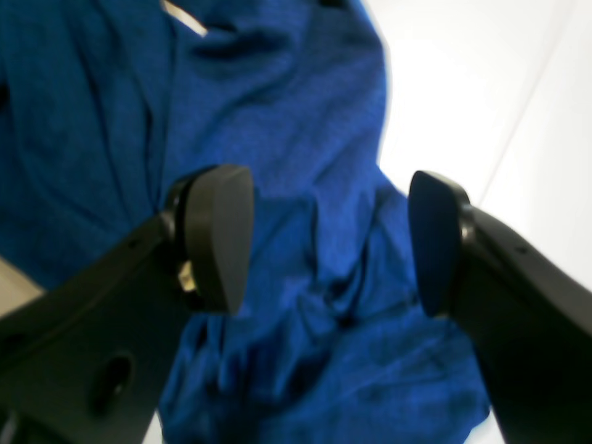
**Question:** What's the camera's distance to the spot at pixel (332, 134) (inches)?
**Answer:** It's roughly 7.7 in from the lens.

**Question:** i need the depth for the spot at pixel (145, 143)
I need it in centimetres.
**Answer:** Approximately 20.2 cm.

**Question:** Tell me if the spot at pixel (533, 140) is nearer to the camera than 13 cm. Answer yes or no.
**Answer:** No

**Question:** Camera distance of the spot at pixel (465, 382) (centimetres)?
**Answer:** The camera is 21.0 cm from the spot at pixel (465, 382).

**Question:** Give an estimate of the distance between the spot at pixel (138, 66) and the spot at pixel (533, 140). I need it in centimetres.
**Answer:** Approximately 23.6 cm.

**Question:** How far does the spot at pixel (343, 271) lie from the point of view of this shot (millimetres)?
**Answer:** Around 203 mm.

